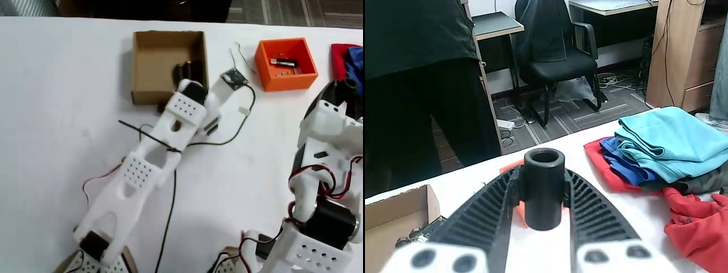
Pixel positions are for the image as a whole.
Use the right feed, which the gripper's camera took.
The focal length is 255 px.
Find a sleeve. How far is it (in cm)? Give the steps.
Location: (545, 194)
Opposite edges: (525, 188), (564, 190)
Size in the image = √((564 - 525)² + (190 - 188)²) = 39 px
Physical size ≈ 2.0 cm
Distance = focal length × physical size / size in the image = 255 × 2.0 / 39 = 13.1 cm
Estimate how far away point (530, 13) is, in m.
1.633
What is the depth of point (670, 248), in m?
0.354
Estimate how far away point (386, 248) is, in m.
0.395
